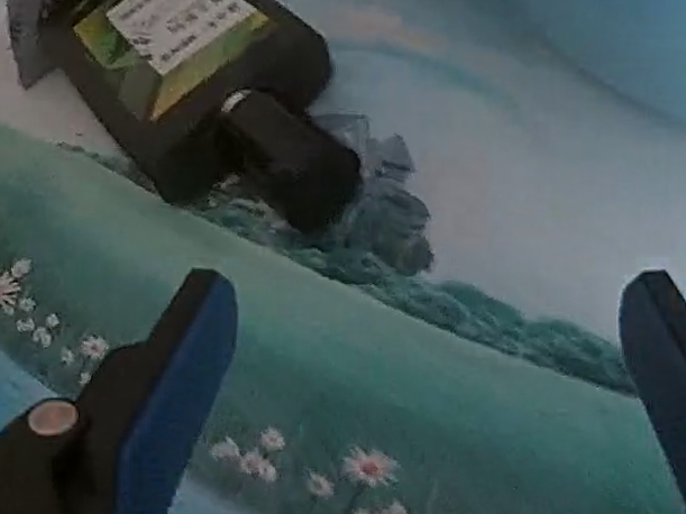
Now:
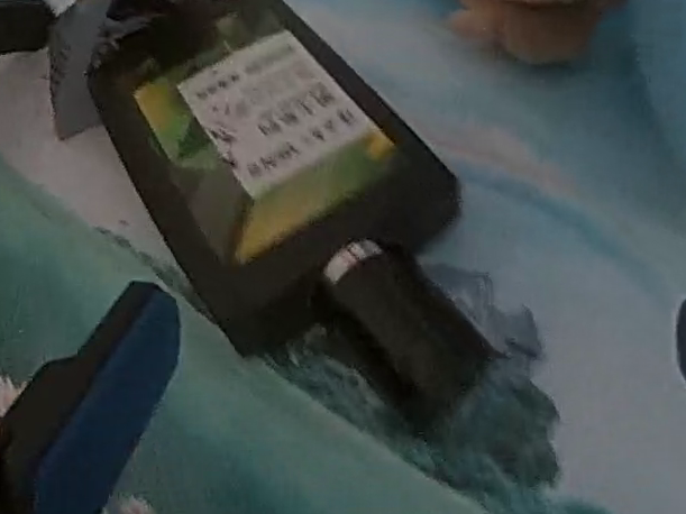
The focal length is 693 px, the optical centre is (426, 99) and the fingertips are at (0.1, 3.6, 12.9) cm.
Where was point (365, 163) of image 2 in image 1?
[247, 35]
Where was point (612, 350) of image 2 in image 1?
[475, 159]
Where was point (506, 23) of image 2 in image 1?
out of view
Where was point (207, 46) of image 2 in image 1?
out of view
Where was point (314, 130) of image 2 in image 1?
[209, 21]
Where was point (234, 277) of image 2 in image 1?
[149, 131]
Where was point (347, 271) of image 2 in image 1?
[236, 104]
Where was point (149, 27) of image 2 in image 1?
out of view
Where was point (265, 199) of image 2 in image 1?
[172, 74]
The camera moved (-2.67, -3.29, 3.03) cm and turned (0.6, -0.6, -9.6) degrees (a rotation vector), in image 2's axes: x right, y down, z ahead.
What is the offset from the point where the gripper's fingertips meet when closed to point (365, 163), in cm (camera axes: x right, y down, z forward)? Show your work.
Same point in image 1: (247, 35)
Lens distortion: small
Corrected for the turn = (247, 35) rotated by (-0.6, 0.6, 9.6) degrees = (267, 14)
Disparity in y = 14 - 163 = -149 px
Pixels from centre = 14 - 99 = -85 px
Depth = (focal length * move down - pixels from centre * move ahead) / disparity = (693 * (-3.29) - (-85) * 3.03) / (-149) = (-2279.97 - (-257.55)) / (-149) = -2022.42 / (-149) = 13.6 cm
Right of the camera = (x - centre x) * depth / focal length = (365 - 426) * 13.6 / 693 = -1.2 cm
Down from the camera = (y - centre y) * depth / focal length = (163 - 99) * 13.6 / 693 = 1.3 cm
Offset = (right, down, depth) - fingertips = (-1.2, 1.3, 13.6) - (0.1, 3.6, 12.9) = (-1.3, -2.3, 0.7) cm
Between the fingers? no
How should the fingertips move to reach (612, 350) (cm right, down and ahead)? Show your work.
Same point in image 1: (475, 159)
Lens distortion: too large to triangulate
Estimated depth ~ 12.6 cm
Right of the camera ~ 3.6 cm
Down from the camera ~ 4.9 cm
Offset = (right, down, depth) - fingertips = (3.6, 4.9, 12.6) - (0.1, 3.6, 12.9) = (3.5, 1.3, -0.3) cm
Between the fingers? maybe
